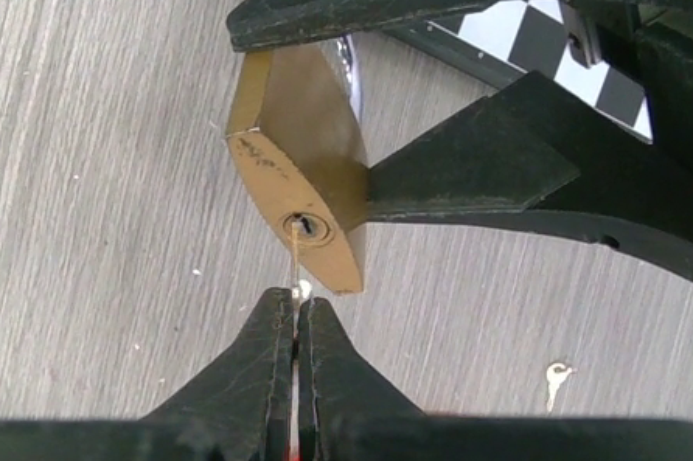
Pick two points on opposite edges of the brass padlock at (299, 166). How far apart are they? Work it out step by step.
Real size ≈ 6.7 cm
Endpoints: (275, 49), (325, 286)
Size in the image = √((325 − 275)² + (286 − 49)²) = 242 px
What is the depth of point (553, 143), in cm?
19.6
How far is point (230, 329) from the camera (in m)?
0.368
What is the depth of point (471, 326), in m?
0.426
